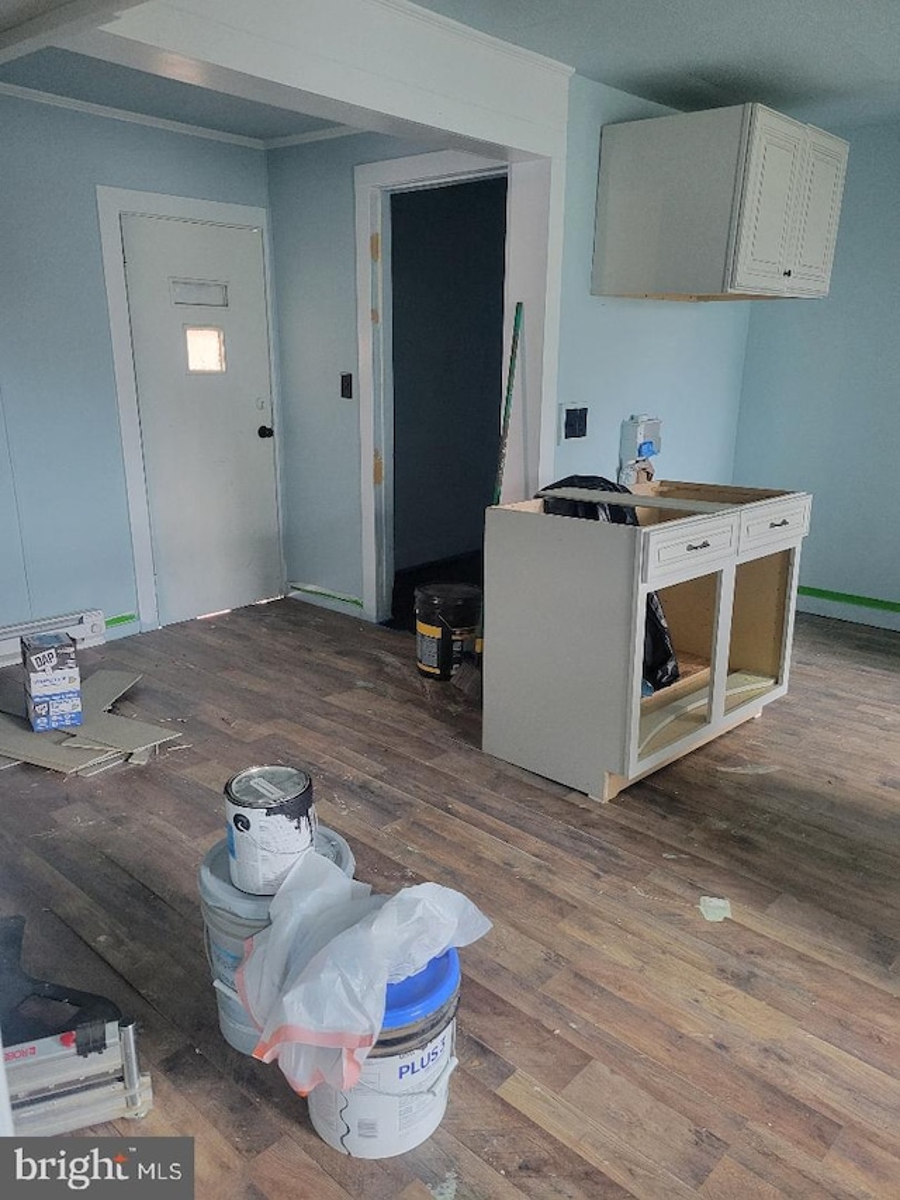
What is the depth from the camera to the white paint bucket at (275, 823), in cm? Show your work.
Edge pixels: (269, 764), (269, 896)
Real size parallel to the image plane: about 25.1 cm
Apparent size = 896 - 764 = 132 px
Focal length: about 870 px
Depth = focal length * real size / apparent size = 870 * 25.1 / 132 = 165.4 cm
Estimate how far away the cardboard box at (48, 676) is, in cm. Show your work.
Edge pixels: (48, 633), (57, 730)
Real size parallel to the image plane: about 35.9 cm
Apparent size = sqrt((57 - 48)^2 + (730 - 633)^2) = 97 px
Depth = focal length * real size / apparent size = 870 * 35.9 / 97 = 322.0 cm
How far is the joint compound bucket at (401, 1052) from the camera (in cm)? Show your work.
Edge pixels: (459, 957), (325, 1143)
Real size parallel to the image plane: about 40.7 cm
Apparent size = sqrt((459 - 325)^2 + (1143 - 957)^2) = 229 px
Depth = focal length * real size / apparent size = 870 * 40.7 / 229 = 154.6 cm
